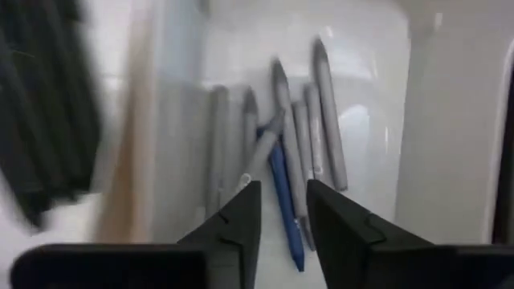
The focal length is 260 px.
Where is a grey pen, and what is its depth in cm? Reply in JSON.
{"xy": [320, 59], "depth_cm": 15.3}
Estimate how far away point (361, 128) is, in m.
0.162
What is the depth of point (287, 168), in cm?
15.3
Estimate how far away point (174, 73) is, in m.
0.143
